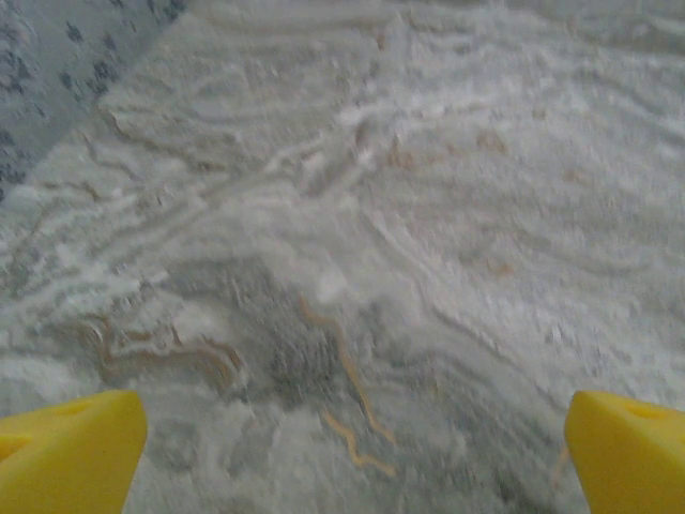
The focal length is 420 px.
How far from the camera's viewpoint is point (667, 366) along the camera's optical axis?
0.136m

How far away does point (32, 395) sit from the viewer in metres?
0.151

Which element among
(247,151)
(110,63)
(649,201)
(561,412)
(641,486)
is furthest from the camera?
(110,63)

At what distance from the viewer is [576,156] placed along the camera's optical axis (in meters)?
0.194

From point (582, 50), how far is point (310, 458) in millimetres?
262

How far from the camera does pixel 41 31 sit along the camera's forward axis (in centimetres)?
27.5

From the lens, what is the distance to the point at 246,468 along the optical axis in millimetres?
130

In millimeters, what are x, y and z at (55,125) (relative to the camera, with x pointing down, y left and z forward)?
(-92, 203, 288)

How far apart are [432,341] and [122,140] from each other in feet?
0.666

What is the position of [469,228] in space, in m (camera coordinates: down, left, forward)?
(-0.012, -0.051, 0.176)

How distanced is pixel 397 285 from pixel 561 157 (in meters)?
0.103

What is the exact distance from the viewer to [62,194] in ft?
0.700

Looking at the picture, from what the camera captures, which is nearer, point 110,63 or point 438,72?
point 438,72

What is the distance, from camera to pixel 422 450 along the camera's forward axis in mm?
128

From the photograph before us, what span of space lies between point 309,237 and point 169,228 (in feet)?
0.219

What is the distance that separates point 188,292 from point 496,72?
8.02 inches

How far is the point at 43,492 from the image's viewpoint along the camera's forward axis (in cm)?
6.7

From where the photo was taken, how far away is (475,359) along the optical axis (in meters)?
0.143

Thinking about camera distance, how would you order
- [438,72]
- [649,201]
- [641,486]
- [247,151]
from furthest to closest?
[438,72]
[247,151]
[649,201]
[641,486]

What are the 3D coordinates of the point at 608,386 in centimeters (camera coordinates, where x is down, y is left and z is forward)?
(4.1, -8.4, 13.4)

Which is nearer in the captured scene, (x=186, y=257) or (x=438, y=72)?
(x=186, y=257)

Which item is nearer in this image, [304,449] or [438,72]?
[304,449]

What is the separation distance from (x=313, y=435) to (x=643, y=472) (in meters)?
0.090
